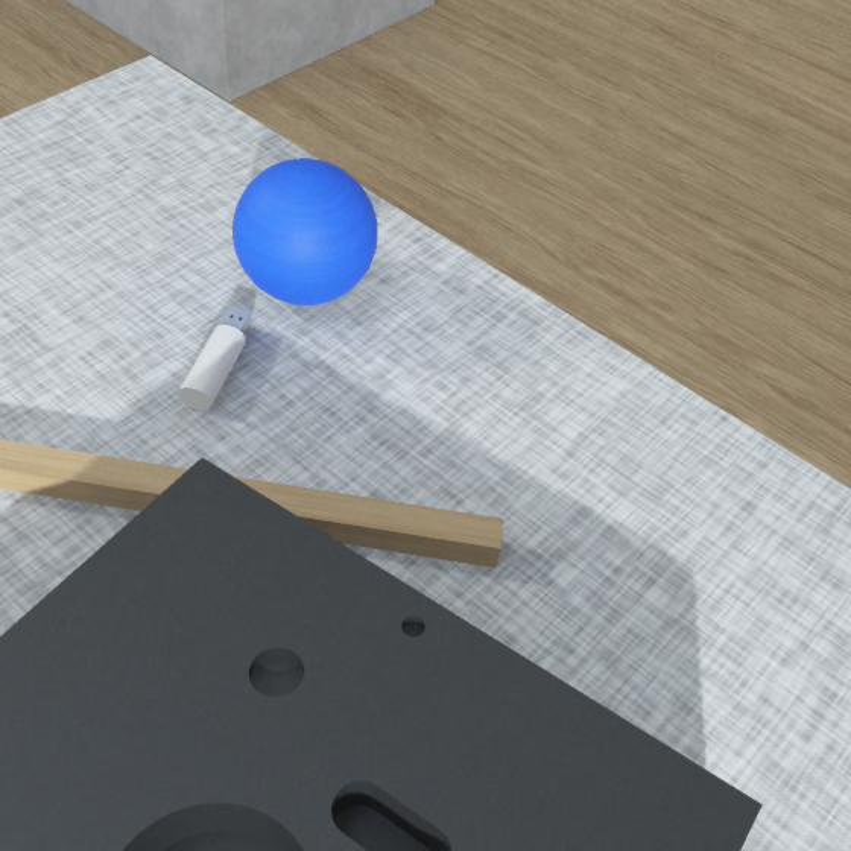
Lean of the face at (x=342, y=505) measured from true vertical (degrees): 90
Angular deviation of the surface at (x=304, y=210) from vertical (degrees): 54
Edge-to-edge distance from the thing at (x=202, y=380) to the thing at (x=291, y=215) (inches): 0.4
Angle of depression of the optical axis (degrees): 48
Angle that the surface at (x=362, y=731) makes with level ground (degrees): 0
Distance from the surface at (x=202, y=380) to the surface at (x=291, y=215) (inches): 2.7
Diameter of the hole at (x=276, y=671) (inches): 0.6
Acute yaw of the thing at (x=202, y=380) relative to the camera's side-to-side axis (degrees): 76
